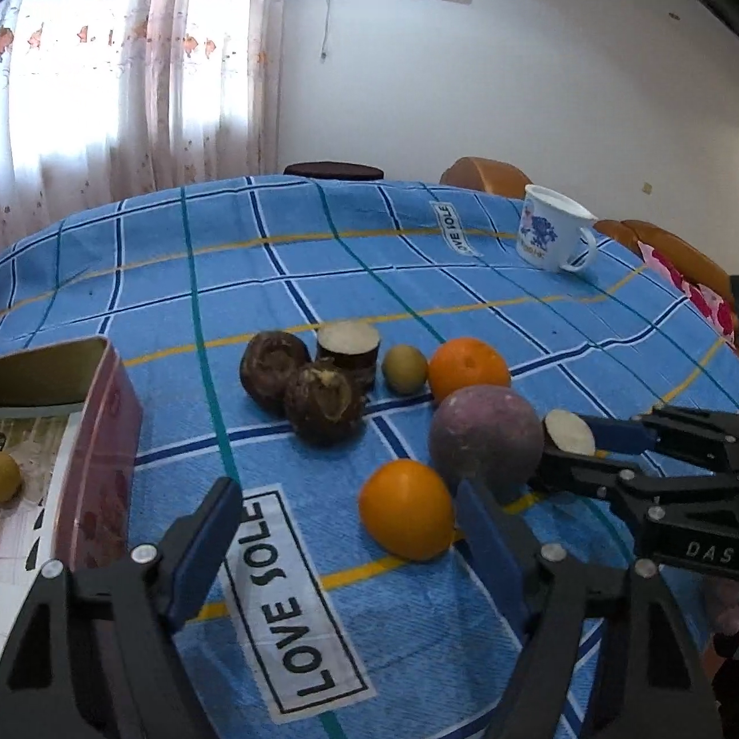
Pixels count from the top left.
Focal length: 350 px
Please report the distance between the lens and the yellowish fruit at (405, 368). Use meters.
About 0.183 m

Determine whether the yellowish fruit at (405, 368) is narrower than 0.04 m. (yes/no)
Yes

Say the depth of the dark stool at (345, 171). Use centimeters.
About 172.7 cm

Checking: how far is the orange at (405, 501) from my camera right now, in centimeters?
About 11.6 cm

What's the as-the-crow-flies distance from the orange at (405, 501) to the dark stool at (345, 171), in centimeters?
About 207.0 cm

